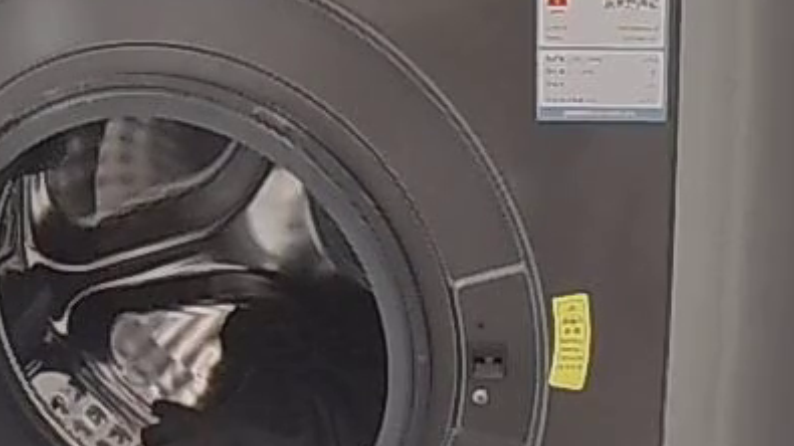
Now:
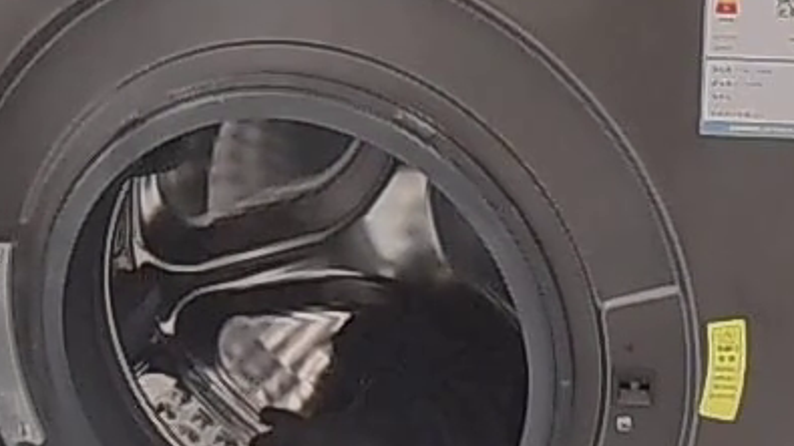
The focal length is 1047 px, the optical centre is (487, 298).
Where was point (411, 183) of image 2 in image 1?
[286, 179]
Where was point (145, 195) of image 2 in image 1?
[33, 197]
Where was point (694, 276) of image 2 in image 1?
[538, 255]
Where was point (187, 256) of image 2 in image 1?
[77, 255]
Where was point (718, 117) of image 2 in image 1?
[553, 104]
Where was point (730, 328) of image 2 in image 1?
[574, 302]
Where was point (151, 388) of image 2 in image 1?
[45, 385]
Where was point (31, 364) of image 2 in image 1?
out of view
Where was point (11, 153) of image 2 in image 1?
out of view
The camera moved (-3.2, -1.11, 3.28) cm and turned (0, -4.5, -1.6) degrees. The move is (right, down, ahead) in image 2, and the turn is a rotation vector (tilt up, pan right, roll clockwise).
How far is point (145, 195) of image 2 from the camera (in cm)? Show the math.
Match in image 1: (33, 197)
Lens distortion: too large to triangulate
Depth by eye ≈ 60.5 cm
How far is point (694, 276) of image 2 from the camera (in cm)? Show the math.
Match in image 1: (538, 255)
Lens distortion: small
With the camera's turn undone = (538, 255) rotated by (0, 4.5, 1.6) degrees = (622, 257)
Parallax in x = 622 - 694 = -72 px
Pixels from centre = 622 - 487 = 135 px
Depth = (focal length * move right - pixels from centre * move ahead) / parallax = (1047 * (-3.2) - 135 * 3.28) / (-72) = (-3350.4 - 442.8) / (-72) = -3793.2 / (-72) = 52.7 cm
